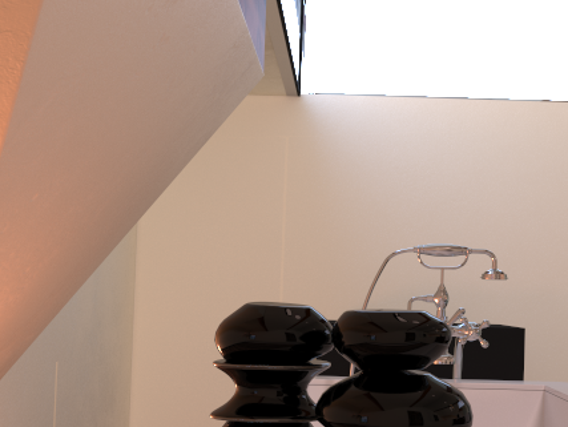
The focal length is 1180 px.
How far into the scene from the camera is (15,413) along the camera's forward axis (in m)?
3.93

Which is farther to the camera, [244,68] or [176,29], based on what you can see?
[244,68]

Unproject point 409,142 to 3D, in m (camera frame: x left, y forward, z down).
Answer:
(-0.65, 6.06, -0.36)

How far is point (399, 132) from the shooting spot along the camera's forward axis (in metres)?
6.07

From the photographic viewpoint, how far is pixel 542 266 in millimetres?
5969

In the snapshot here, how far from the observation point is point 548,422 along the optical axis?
9.72 feet

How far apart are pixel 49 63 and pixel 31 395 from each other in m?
2.32

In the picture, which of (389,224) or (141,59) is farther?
(389,224)

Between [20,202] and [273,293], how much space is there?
3.62 metres

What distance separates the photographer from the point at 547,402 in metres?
3.00

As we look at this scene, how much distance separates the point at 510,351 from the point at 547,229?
4.29 ft

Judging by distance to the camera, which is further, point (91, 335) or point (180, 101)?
point (91, 335)

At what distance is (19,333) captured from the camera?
3370 millimetres

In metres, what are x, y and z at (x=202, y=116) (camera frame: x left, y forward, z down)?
(0.22, 3.34, -0.27)

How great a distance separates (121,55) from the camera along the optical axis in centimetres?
233

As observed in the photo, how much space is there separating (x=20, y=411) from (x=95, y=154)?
1.60m

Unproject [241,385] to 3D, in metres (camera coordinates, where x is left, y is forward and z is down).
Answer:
(0.04, 1.20, 0.18)

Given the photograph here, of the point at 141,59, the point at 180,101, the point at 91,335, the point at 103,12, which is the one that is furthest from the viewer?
the point at 91,335

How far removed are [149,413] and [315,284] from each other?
3.50ft

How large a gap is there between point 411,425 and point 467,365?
3844 mm

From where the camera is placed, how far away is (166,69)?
268cm

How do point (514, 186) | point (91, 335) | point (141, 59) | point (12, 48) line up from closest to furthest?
point (12, 48)
point (141, 59)
point (91, 335)
point (514, 186)

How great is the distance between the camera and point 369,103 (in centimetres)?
609
